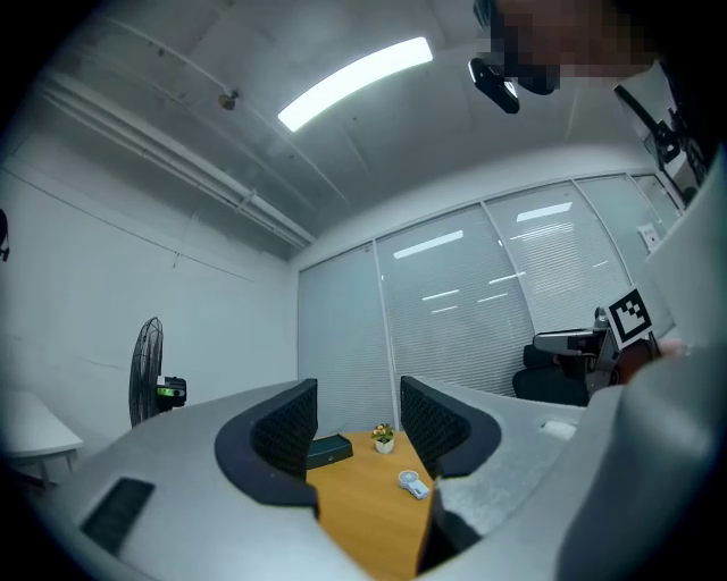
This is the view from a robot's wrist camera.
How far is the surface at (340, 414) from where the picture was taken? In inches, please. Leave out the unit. 55.1
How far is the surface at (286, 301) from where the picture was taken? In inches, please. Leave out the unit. 86.3
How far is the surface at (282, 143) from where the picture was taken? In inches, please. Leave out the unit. 63.5
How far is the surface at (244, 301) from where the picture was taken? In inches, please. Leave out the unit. 66.5
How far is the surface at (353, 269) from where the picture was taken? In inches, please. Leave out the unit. 71.2
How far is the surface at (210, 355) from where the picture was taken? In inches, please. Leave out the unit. 47.3
